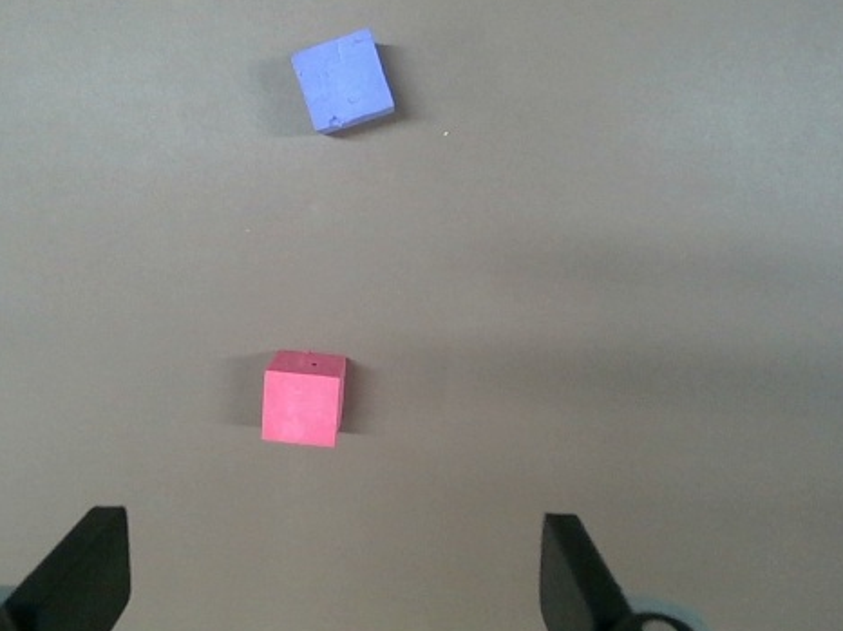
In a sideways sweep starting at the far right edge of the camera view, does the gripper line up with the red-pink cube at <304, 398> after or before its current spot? after
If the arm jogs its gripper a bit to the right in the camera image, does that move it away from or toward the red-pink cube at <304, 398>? away from
